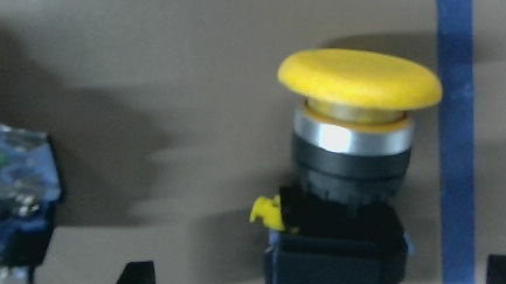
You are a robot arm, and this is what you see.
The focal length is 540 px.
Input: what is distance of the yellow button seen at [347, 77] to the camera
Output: About 5.6 in.
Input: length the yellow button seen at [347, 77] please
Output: About 1.8 in.
